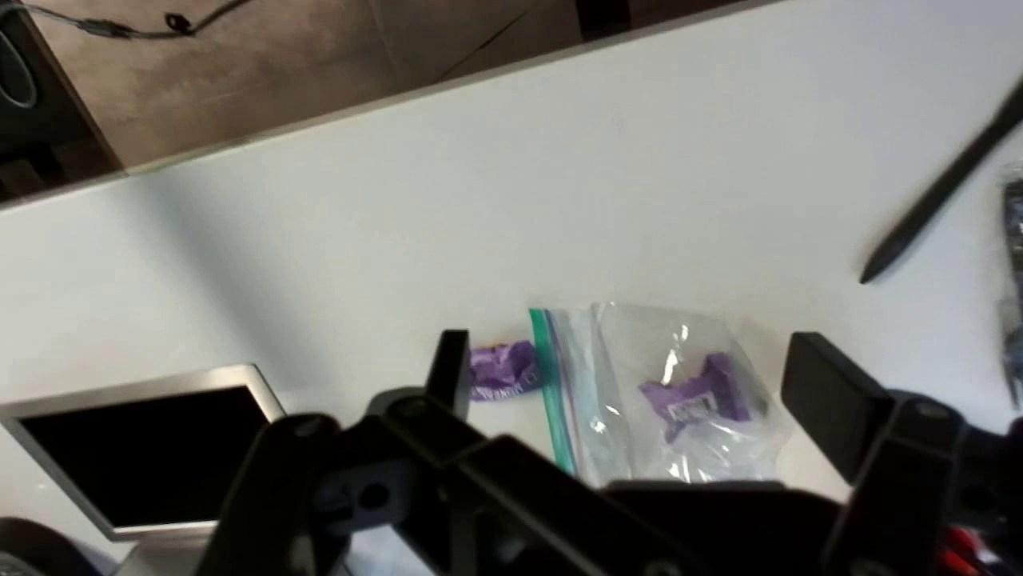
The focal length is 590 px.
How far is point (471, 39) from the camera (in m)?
1.153
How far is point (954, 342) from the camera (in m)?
0.354
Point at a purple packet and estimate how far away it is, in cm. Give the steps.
Pixel: (502, 365)
Edge pixels: (498, 344), (507, 397)
Apparent size = sqrt((507 - 498)**2 + (397 - 344)**2) = 54 px
Actual size ~ 4.0 cm
Distance from the camera = focal length * actual size / apparent size = 590 * 4.0 / 54 = 43.7 cm
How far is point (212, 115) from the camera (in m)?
1.312
